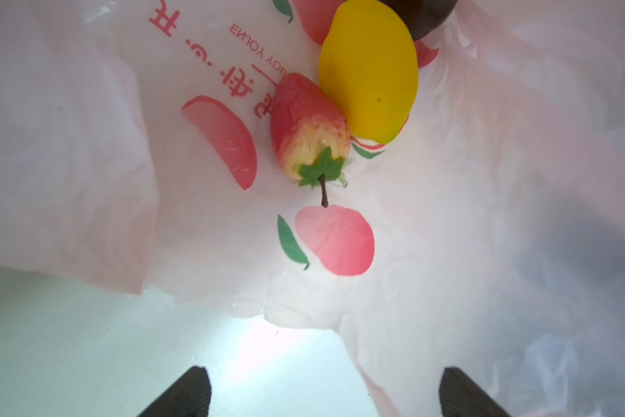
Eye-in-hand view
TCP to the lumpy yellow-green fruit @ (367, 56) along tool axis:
12.9 cm
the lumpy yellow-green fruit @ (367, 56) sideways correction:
right: 2.8 cm
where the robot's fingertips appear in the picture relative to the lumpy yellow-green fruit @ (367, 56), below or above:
below
